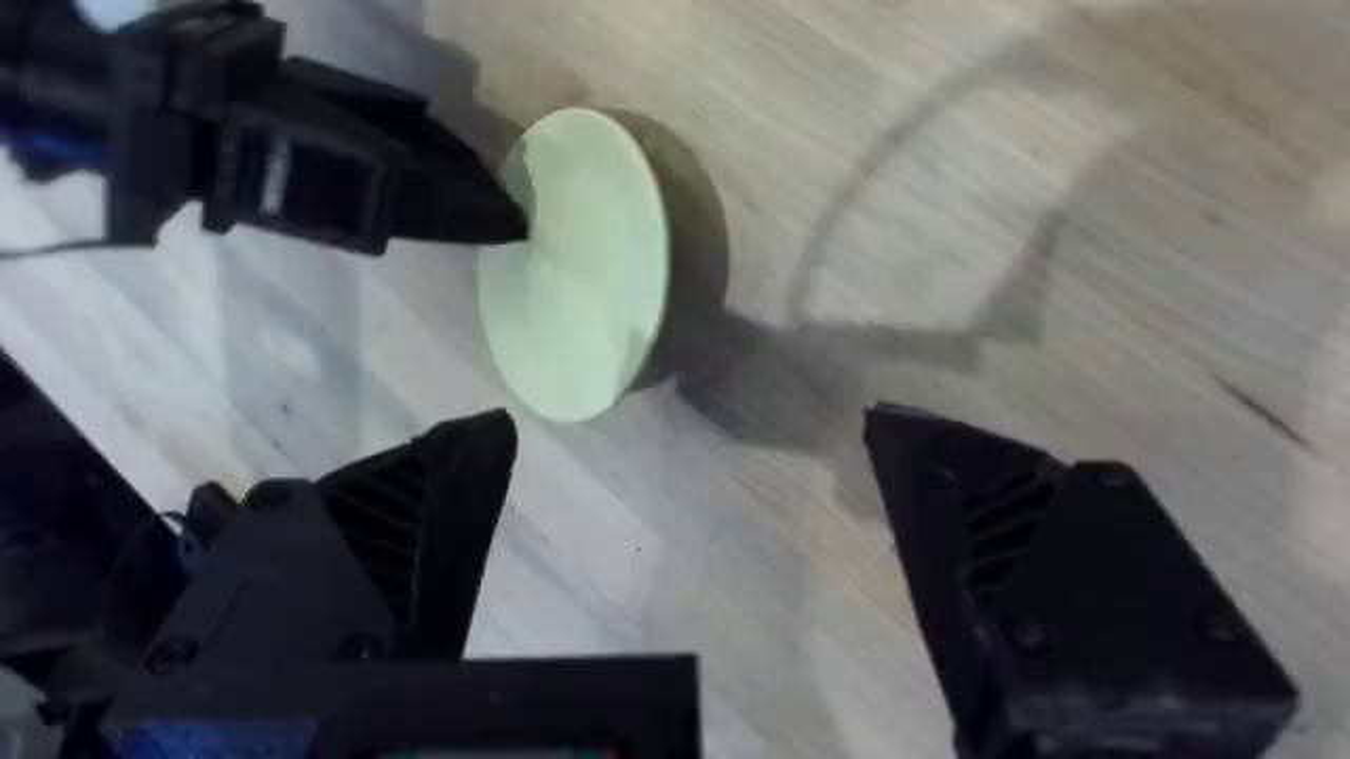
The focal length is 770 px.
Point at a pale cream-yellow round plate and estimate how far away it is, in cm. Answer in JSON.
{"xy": [574, 285], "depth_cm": 29.5}
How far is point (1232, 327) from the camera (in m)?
0.222
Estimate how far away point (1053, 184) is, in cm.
23.3
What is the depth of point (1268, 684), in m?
0.105
